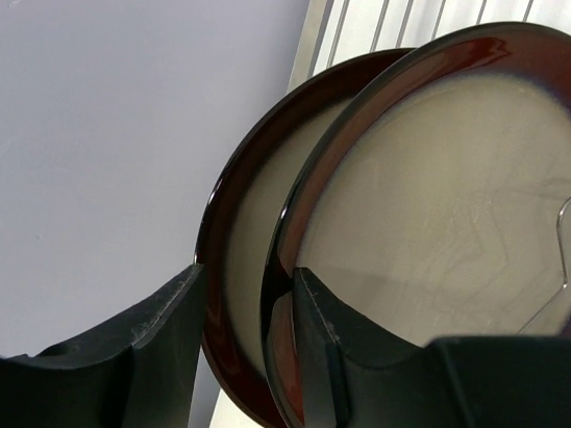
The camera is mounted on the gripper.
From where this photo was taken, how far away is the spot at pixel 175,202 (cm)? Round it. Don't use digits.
forty-one centimetres
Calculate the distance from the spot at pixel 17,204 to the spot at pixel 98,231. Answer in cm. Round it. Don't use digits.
seven centimetres
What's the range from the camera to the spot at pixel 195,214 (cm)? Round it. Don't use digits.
forty-three centimetres
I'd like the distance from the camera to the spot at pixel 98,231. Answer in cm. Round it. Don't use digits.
thirty-seven centimetres
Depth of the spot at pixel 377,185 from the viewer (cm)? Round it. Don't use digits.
seventeen centimetres
